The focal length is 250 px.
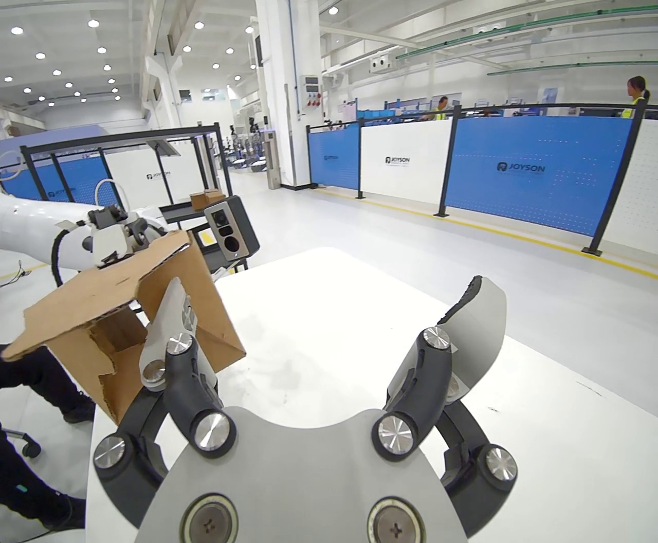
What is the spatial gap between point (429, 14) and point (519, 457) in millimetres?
6460

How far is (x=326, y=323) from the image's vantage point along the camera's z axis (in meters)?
0.458

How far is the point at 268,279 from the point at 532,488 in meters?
0.548

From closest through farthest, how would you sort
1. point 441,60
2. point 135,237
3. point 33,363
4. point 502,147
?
1. point 135,237
2. point 33,363
3. point 502,147
4. point 441,60

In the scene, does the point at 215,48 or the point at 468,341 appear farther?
the point at 215,48

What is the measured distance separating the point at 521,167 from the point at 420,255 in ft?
4.012

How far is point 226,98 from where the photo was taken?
192.30 inches

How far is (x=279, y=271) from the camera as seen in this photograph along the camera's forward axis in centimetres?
64.9

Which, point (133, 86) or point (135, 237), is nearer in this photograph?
point (135, 237)

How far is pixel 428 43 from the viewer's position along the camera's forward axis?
14.040ft

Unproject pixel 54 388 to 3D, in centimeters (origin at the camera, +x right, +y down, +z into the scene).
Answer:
(-91.8, 42.9, 85.6)

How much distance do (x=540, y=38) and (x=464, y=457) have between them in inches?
236.32

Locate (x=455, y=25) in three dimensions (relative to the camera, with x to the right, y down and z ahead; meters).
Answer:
(2.500, -4.235, 3.920)

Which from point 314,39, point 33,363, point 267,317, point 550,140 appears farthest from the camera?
point 314,39

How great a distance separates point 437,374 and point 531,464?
31.1 cm

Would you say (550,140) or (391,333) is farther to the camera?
(550,140)

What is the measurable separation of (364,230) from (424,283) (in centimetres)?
101.2

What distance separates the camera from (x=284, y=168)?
4196mm

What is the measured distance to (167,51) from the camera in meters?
4.808

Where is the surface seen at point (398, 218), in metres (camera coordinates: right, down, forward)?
(0.946, -0.545, 2.750)

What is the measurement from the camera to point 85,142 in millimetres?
1032

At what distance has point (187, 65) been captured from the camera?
4.747 metres

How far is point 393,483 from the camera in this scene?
4.9cm
